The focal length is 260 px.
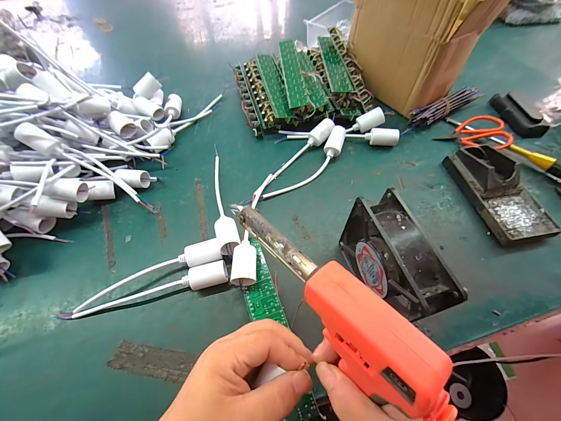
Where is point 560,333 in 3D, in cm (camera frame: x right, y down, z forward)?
(112.4, 49.5, 104.1)

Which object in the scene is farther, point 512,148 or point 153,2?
point 153,2

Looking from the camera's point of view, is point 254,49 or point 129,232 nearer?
point 129,232

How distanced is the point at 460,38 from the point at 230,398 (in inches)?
21.21

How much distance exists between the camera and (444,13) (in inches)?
13.99

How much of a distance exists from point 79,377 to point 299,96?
0.486 meters

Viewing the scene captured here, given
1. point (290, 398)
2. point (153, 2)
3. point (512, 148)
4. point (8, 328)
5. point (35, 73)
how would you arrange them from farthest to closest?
point (153, 2), point (512, 148), point (35, 73), point (8, 328), point (290, 398)

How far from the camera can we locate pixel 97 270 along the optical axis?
34.2 centimetres

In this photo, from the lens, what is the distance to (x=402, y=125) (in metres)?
0.488

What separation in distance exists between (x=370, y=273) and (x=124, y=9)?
100.5 centimetres

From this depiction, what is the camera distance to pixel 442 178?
41.7 centimetres

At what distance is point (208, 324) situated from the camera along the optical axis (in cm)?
31.0

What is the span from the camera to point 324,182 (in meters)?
0.421

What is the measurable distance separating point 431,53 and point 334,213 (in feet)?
0.946

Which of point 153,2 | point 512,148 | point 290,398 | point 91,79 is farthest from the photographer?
point 153,2

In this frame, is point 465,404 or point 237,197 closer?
point 237,197

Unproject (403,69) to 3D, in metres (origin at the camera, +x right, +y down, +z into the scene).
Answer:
(0.211, -0.242, 0.446)

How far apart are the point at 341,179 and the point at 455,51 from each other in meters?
0.270

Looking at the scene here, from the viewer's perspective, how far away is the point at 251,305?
0.305 metres

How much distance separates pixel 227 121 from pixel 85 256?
319 millimetres

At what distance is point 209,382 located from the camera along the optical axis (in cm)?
17.7

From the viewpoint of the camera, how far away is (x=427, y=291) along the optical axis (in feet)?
0.733

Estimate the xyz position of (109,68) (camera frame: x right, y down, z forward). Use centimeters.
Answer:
(-40.2, -33.5, 61.2)
